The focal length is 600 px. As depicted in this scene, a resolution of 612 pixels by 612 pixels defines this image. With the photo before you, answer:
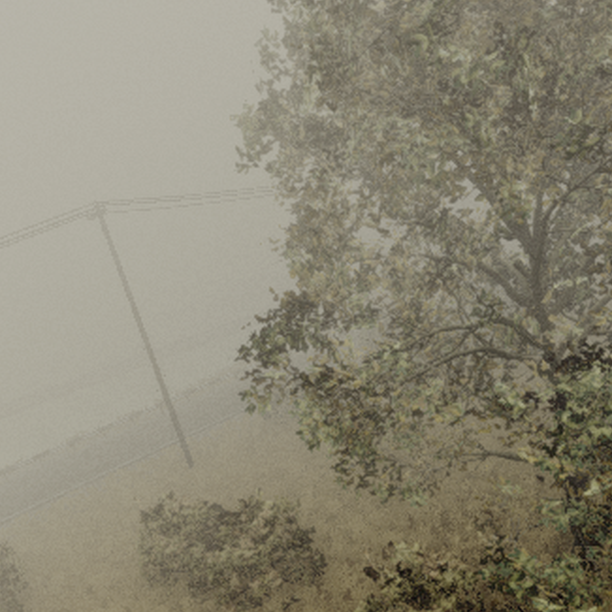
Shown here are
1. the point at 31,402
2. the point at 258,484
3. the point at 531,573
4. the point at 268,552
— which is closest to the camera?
the point at 531,573

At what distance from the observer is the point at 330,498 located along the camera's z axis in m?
19.6

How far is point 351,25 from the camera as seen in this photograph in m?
9.38

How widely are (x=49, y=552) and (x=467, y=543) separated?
16.2m

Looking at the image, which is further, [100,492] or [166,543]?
[100,492]

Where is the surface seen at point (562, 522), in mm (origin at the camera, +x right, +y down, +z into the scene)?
(4724, 4027, 10411)

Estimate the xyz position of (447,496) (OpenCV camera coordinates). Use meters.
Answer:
(4.37, 5.96, 17.72)

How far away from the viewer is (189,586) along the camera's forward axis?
16.0m

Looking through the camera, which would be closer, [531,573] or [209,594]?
[531,573]

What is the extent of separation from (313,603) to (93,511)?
1496cm

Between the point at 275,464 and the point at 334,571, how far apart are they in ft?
32.7

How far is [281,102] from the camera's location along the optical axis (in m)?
12.1

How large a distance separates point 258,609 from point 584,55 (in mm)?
13686

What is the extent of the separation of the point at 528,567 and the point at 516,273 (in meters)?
6.36

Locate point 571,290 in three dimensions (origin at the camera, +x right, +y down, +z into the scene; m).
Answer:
(5.33, -0.20, 12.09)

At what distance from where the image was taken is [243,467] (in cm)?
2490

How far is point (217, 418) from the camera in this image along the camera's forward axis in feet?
114

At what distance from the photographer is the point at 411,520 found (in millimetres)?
17461

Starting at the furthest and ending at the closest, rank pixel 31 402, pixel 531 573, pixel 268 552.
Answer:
pixel 31 402 > pixel 268 552 > pixel 531 573

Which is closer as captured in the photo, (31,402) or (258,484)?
(258,484)
